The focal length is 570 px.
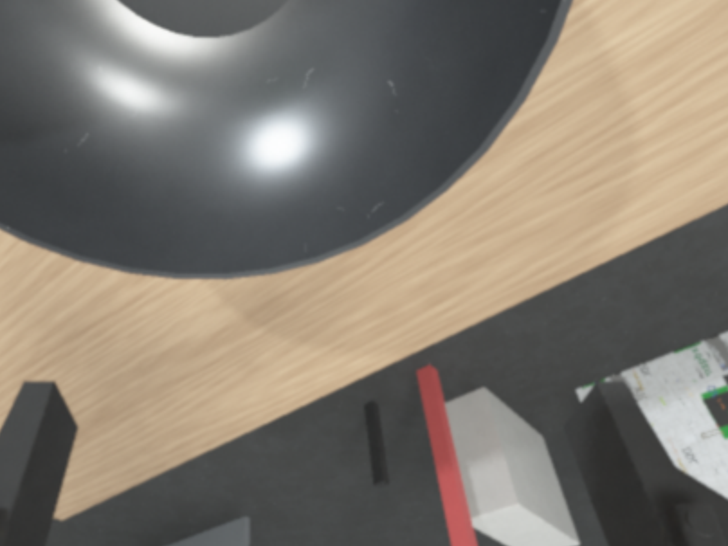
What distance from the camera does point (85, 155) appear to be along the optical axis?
0.659ft

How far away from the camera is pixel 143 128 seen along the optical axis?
8.31 inches

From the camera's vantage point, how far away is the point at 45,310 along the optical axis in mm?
307

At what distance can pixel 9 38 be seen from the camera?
18.1 cm

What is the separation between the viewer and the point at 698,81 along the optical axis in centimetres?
25.3

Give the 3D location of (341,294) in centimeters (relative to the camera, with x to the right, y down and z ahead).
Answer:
(-1.5, 1.2, 32.4)

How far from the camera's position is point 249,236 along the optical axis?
21.1 centimetres

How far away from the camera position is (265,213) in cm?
21.5

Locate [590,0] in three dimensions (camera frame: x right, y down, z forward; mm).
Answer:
(81, -100, 222)

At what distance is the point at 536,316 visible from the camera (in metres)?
1.813

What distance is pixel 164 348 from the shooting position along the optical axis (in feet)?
1.125

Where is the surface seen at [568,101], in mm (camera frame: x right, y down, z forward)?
(83, -72, 252)
